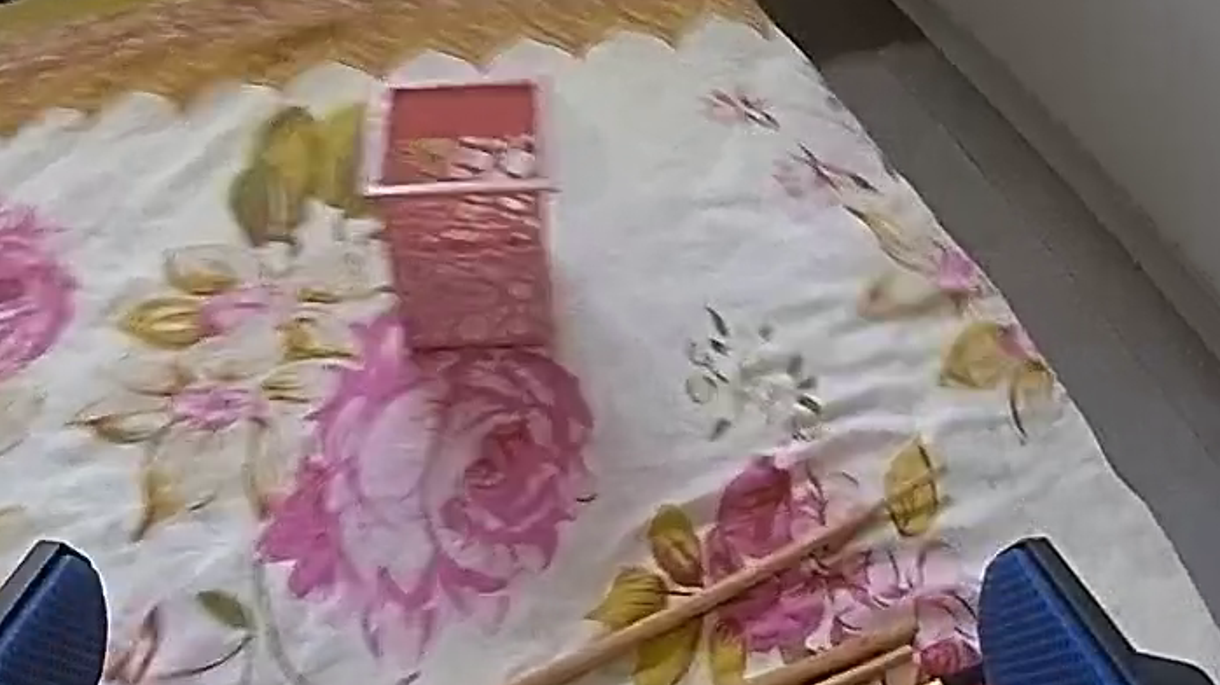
Q: What's the z-distance of the pink cut-pattern holder at [465, 217] from the camera, in centimeters? Answer in JSON.
A: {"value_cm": 44.1}
Q: Give your best guess for how wide the pink cut-pattern holder at [465, 217] is. Answer in centimeters. Answer in JSON.
A: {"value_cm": 6.8}
Q: Tell me how far into the scene the cream tablecloth at [60, 514] sits, measured from the camera. Answer in centimeters. Answer in JSON.
A: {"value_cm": 43.1}
Q: What is the longest dimension of the pink cut-pattern holder at [465, 217], in centimeters? Answer in JSON.
A: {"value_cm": 12.2}
